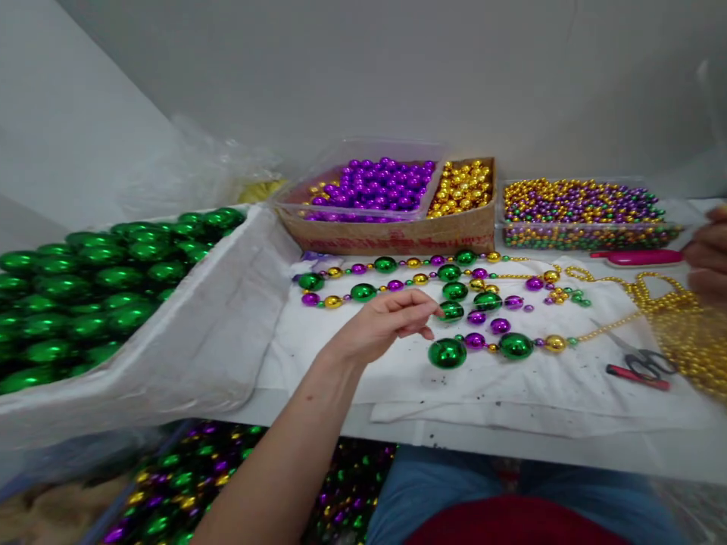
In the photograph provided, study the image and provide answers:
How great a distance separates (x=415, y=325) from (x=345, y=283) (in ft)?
1.401

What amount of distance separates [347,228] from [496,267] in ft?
1.247

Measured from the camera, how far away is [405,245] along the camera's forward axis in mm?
613

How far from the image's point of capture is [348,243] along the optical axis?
2.193 ft

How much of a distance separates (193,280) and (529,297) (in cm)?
59.3

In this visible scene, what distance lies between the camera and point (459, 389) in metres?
0.360

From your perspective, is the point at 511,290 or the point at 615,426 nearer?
the point at 615,426

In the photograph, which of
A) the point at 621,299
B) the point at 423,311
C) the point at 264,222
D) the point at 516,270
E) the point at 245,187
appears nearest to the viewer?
the point at 423,311

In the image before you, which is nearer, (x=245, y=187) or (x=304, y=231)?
(x=304, y=231)

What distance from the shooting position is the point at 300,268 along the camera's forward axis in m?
0.694

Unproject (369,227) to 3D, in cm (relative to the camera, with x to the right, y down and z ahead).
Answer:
(1.4, -13.5, 56.4)

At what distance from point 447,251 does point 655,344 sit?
470mm

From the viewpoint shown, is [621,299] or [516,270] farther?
[516,270]

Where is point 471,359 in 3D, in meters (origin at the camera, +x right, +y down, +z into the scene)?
(0.182, 0.202, 0.389)

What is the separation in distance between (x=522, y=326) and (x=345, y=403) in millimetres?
346

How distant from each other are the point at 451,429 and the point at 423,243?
47.0 cm

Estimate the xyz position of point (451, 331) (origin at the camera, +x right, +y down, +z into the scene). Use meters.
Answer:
(0.166, 0.154, 0.448)

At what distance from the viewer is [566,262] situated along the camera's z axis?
486 mm

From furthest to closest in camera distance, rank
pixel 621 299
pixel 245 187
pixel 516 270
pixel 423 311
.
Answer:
1. pixel 245 187
2. pixel 516 270
3. pixel 621 299
4. pixel 423 311

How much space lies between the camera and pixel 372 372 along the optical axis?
1.465 ft

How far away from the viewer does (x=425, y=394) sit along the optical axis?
37.2 centimetres

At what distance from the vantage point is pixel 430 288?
1.760 feet

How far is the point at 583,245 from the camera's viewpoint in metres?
0.494
